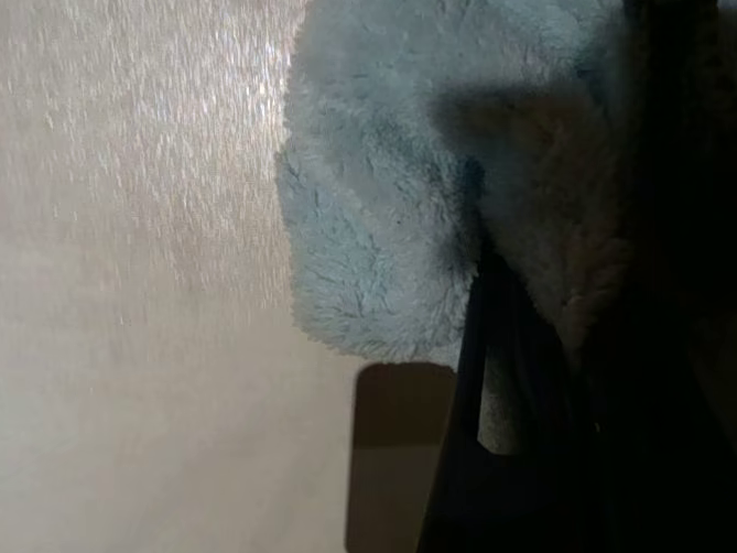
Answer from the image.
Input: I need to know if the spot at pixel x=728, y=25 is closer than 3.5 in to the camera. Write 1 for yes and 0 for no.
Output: 0
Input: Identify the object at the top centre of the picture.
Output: It is a fluffy, pale blue-grey cloth.
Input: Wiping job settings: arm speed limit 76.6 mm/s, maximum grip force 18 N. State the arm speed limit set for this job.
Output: The arm speed limit is 76.6 mm/s.
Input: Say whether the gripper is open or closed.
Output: Closed on the fabric
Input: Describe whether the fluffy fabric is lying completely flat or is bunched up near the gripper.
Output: The fabric is bunched up near the gripper.
